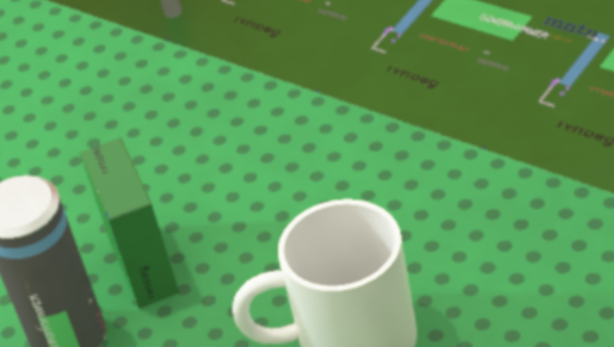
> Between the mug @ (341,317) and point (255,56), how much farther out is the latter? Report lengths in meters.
Approximately 1.704 m.
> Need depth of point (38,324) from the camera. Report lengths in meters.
Point (38,324) sits about 1.156 m away.
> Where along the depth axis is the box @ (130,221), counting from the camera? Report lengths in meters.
1.163 m.
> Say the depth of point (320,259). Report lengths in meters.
It's roughly 1.161 m from the lens.
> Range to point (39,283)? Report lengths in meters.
The depth is 1.128 m.
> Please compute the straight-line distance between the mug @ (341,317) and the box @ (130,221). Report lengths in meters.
The distance is about 0.160 m.
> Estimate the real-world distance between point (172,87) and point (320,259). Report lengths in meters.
I'd say 0.271 m.
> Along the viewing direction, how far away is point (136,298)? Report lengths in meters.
About 1.209 m.
